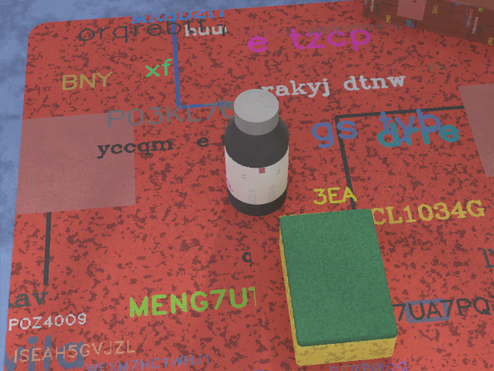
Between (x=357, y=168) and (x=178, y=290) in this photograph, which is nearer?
(x=178, y=290)

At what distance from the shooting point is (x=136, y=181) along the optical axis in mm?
709

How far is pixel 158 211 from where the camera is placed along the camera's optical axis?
69.2cm

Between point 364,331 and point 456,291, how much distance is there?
0.300ft

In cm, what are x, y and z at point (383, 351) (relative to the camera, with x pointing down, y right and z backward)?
(10.7, 8.8, -60.8)

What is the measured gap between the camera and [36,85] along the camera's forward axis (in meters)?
0.770

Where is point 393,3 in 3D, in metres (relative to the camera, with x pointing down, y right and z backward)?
(-0.153, 0.123, -0.789)

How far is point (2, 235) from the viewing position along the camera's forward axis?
0.682m

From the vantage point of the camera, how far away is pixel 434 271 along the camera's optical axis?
65.7 centimetres

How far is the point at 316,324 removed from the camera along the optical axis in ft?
1.954

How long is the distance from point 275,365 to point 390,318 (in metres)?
0.082

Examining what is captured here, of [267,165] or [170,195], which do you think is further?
[170,195]

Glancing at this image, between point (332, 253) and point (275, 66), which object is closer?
point (332, 253)

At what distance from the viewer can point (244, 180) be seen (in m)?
0.656

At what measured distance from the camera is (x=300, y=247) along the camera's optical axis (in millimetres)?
631

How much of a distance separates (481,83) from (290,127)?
6.42 inches

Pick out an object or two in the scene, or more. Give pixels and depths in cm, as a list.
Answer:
- bottle (256, 154): 63.3 cm

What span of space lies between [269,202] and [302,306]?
10.1 cm
